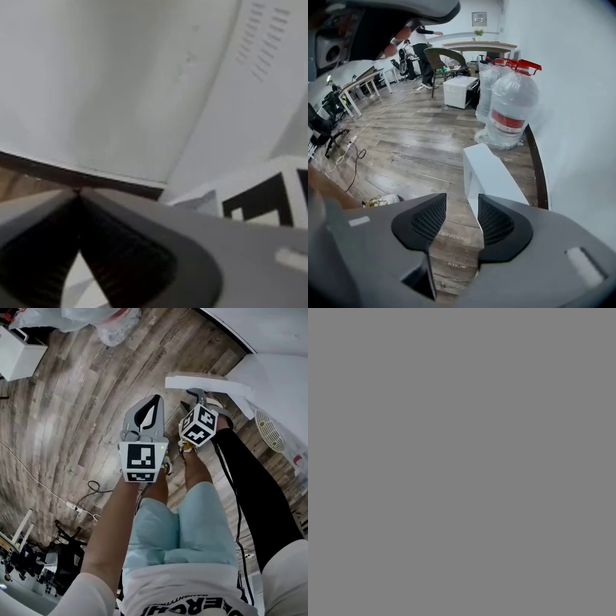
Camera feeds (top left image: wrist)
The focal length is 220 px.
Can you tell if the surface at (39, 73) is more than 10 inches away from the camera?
Yes.
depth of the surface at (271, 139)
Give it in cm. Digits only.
32.5
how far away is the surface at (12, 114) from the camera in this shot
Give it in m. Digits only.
0.546
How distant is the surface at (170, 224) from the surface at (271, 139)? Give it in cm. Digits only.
29.0
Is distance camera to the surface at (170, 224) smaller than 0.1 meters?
Yes.
